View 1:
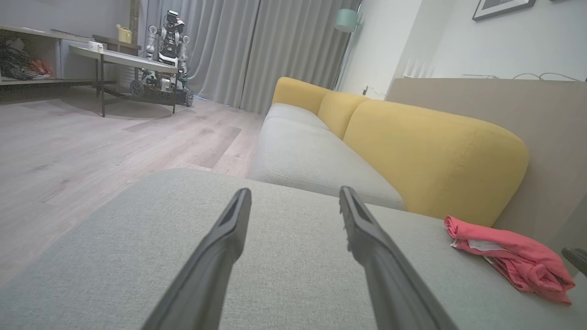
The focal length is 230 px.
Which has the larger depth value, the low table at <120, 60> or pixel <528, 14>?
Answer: low table at <120, 60>
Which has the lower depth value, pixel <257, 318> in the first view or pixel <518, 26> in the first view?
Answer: pixel <257, 318> in the first view
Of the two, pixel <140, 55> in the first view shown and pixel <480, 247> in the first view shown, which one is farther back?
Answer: pixel <140, 55> in the first view shown
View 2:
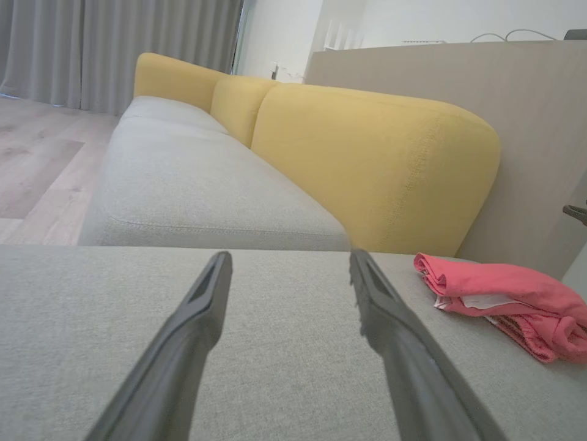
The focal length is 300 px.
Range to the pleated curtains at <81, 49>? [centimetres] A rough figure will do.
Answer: 275
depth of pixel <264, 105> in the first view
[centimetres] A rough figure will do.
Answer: 377
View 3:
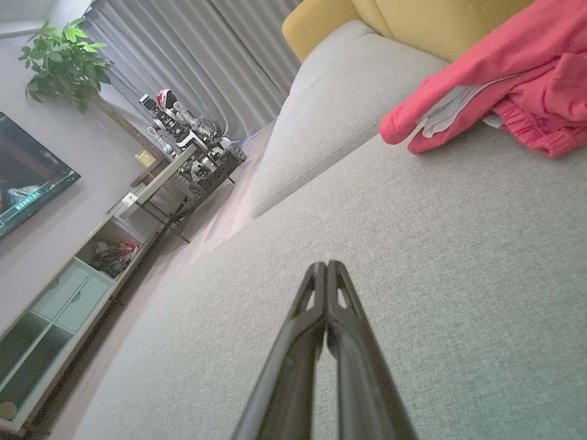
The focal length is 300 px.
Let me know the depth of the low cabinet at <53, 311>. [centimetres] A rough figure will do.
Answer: 213
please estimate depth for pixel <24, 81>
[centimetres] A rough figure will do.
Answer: 297
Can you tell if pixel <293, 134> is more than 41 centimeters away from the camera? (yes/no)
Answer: yes
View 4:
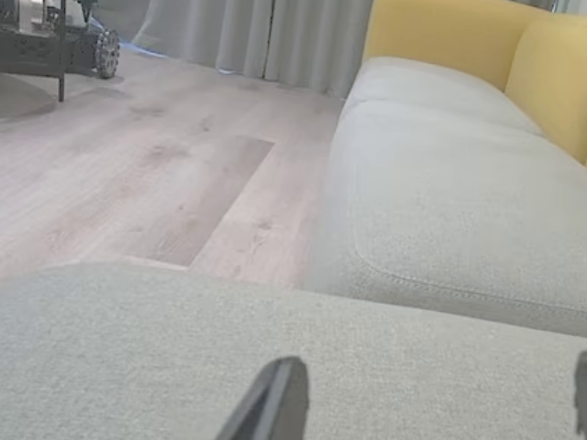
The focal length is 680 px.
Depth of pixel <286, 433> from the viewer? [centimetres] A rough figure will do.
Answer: 9
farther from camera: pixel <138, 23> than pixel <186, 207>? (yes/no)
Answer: yes
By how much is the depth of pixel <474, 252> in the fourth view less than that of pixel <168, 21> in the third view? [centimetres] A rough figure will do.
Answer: 270
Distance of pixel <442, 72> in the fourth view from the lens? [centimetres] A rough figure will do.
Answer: 248
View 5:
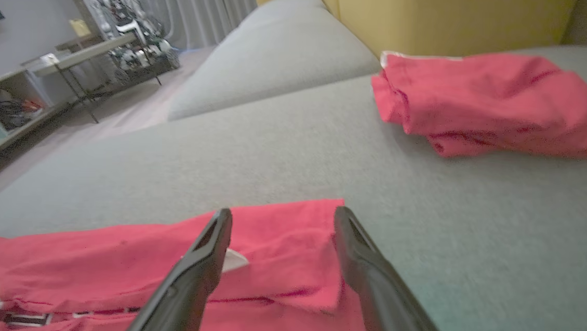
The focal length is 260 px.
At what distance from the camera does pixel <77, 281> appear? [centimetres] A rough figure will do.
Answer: 19
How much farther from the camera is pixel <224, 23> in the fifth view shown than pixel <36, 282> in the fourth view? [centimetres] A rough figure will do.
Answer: 285
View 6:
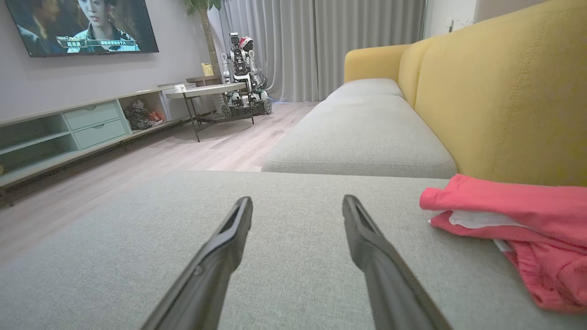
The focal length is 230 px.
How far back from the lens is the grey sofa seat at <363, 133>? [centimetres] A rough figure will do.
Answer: 75
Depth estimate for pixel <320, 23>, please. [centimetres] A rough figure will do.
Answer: 337
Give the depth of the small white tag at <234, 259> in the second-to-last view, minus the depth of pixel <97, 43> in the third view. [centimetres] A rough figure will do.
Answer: -352
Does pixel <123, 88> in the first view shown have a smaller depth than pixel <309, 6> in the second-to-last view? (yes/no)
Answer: no
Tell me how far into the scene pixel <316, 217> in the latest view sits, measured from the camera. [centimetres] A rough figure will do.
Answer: 34
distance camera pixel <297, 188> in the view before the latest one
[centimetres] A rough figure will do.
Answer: 23
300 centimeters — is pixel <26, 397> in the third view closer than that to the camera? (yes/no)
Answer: yes
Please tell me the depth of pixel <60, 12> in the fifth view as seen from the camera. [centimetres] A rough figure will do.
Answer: 256
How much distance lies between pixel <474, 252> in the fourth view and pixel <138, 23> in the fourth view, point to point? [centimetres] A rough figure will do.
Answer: 356
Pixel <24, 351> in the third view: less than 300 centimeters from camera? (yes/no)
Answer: yes
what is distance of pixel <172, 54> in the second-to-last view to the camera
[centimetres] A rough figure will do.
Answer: 281
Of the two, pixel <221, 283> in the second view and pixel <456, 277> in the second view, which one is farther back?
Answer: pixel <456, 277> in the second view
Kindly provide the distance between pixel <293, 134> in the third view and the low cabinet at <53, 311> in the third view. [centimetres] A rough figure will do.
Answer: 222
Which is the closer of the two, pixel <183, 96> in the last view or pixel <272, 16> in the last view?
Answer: pixel <183, 96> in the last view
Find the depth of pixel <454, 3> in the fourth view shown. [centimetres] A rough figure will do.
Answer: 272
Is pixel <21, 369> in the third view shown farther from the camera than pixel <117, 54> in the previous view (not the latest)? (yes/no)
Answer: no
